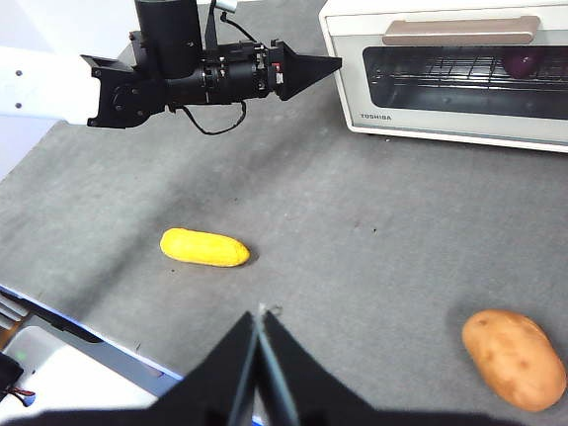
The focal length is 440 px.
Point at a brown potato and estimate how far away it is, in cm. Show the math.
Location: (514, 359)
Endpoints: (483, 378), (548, 338)
Span in the image = √((548 − 483)² + (378 − 338)²) = 76 px
True span ≈ 6.2 cm
Distance = focal length × true span ÷ span in the image = 440 × 6.2 ÷ 76 = 35.9 cm
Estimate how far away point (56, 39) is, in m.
1.461
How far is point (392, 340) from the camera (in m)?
0.460
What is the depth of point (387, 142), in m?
0.616
